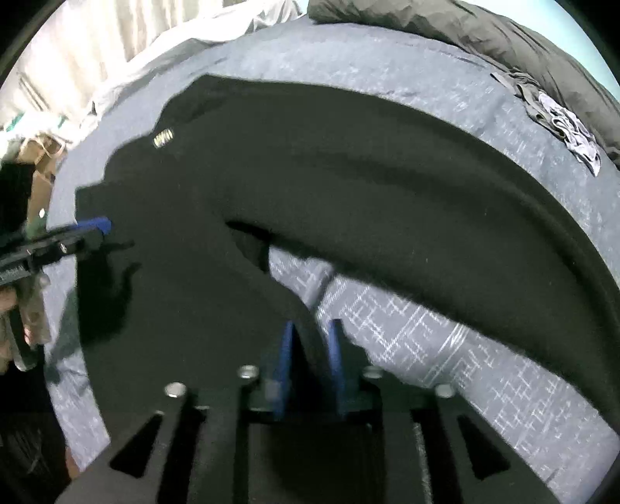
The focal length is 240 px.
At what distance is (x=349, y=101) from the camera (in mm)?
207

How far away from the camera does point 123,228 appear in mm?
193

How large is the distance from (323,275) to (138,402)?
0.17m

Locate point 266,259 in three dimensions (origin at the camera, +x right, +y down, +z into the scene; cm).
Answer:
(-3.1, -0.5, 16.5)

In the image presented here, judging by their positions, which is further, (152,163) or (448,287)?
(152,163)

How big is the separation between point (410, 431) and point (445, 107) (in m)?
0.34

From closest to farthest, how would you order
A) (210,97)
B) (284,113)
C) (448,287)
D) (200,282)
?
(448,287), (200,282), (284,113), (210,97)

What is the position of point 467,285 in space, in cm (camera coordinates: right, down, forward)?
(9.4, 1.1, 11.9)

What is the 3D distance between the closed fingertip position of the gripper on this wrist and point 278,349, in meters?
0.04

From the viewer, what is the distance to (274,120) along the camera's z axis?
211 millimetres

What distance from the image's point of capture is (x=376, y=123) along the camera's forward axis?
0.19m

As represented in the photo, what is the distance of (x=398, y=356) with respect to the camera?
0.13 meters

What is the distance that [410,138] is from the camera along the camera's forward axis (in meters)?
0.17

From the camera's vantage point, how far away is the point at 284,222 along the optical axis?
15.4 centimetres

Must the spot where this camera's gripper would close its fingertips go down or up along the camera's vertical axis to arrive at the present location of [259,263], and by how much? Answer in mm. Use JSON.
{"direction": "up", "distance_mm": 39}

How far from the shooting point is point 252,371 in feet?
0.26

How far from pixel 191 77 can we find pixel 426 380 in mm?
726

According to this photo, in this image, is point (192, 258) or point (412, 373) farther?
point (192, 258)

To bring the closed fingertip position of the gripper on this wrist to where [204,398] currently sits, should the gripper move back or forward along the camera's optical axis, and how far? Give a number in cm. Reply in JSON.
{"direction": "back", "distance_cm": 6.5}

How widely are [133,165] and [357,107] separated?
0.29 m

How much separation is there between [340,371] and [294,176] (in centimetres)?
14.0

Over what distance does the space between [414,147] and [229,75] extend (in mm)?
434

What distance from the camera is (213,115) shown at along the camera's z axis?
0.24 m

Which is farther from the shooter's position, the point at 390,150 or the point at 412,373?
the point at 390,150

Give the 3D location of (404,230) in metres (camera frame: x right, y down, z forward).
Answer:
(0.058, -0.022, 0.138)

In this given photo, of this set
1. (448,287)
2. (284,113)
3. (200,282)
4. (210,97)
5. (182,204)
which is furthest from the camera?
(210,97)

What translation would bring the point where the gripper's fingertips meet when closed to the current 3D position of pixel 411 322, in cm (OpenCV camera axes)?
(6.0, -0.2, 0.4)
